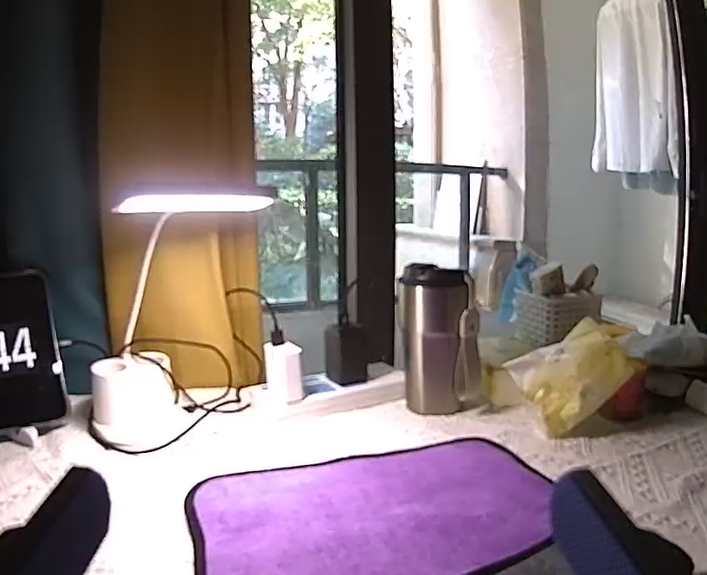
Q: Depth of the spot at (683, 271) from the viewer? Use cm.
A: That's 107.3 cm.
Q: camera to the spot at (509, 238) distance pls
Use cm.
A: 255.1 cm from the camera.
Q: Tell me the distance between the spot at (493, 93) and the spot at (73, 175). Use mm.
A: Around 2431 mm, point to point.
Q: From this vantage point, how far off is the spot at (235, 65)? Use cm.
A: 54.4 cm.
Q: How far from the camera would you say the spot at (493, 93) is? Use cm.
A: 254.5 cm from the camera.
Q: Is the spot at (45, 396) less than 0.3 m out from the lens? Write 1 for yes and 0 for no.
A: 0
